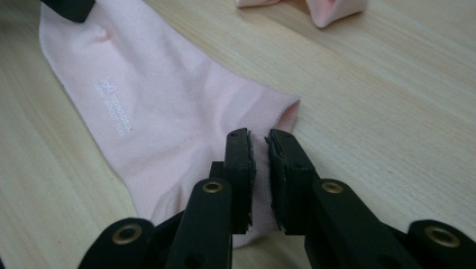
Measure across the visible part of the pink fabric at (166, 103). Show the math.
True span ≈ 7.2 cm
Endpoints: (121, 177), (200, 50)
Span in pixels = √((200 - 121)² + (177 - 50)²) = 150 px
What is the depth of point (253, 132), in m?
0.094
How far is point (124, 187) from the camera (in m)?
0.111
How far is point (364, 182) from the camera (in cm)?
10.6
